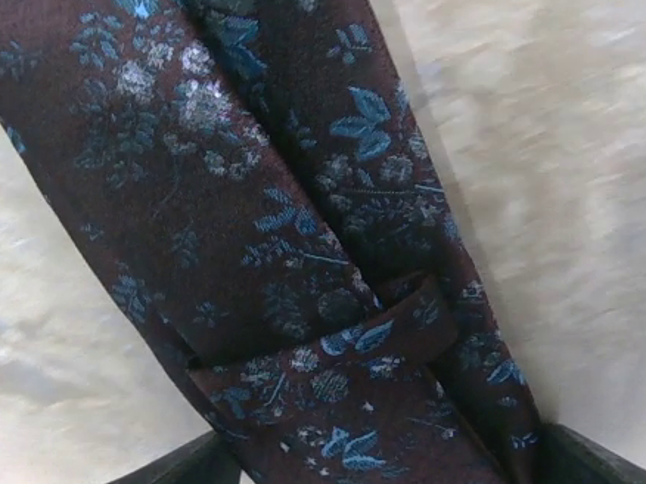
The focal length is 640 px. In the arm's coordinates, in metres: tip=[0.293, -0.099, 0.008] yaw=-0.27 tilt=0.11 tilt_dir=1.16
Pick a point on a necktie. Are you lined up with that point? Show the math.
Necktie: at (162, 39)
Where the gripper would land: (383, 433)
Error right in the image ≈ -0.031 m
Error up in the image ≈ 0.088 m
Image right, in the arm's axes = (cos(yaw), sin(yaw)) = (cos(-0.27), sin(-0.27)) = (0.964, -0.267)
Image up, in the arm's axes = (-sin(yaw), cos(yaw)) = (0.267, 0.964)
Move = error right * image right + error up * image up = -0.031 * (0.964, -0.267) + 0.088 * (0.267, 0.964) = (-0.006, 0.093) m
Goal = tip + move = (0.293, -0.099) + (-0.006, 0.093) = (0.287, -0.006) m
Length of the move = sqrt((-0.006)^2 + 0.093^2) = 0.093 m
Lined up (within 0.02 m)? 0.093 >= 0.02, so no
